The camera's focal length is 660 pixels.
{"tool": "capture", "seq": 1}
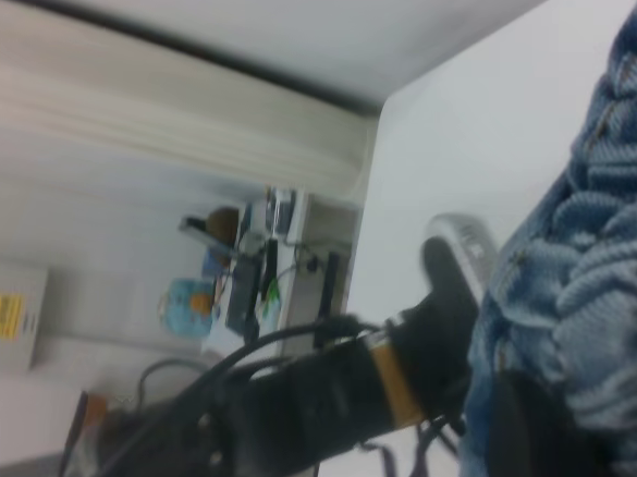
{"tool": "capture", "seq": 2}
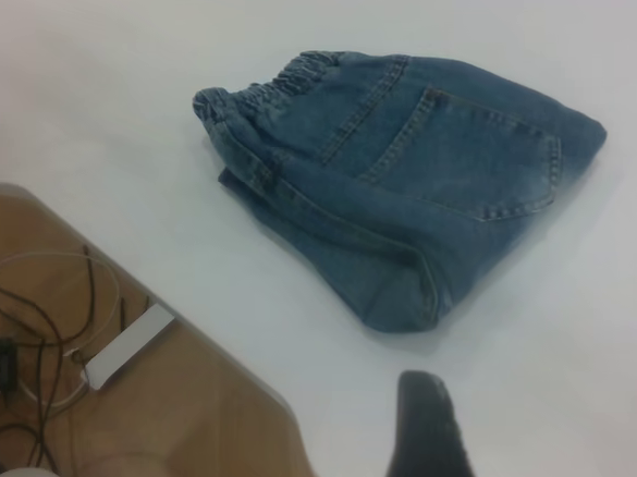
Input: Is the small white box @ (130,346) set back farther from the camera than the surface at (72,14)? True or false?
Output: true
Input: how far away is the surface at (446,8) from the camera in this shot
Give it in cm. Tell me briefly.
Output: 70.4cm.
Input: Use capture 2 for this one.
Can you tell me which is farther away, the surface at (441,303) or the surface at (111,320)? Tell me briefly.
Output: The surface at (111,320), I'd say.
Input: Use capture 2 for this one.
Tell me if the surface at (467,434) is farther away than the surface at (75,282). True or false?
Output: false
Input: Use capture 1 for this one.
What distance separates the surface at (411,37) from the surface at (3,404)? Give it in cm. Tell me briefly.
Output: Somewhere around 310.1cm.
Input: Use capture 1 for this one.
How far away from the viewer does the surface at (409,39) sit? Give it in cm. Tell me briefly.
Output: Roughly 86.4cm from the viewpoint.
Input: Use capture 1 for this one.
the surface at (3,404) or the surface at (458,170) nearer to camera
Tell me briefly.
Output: The surface at (458,170), I think.
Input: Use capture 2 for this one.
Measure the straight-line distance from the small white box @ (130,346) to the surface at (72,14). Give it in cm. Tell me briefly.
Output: It comes to 84.3cm.
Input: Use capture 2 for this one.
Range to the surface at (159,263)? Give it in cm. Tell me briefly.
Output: Estimated at 53.0cm.
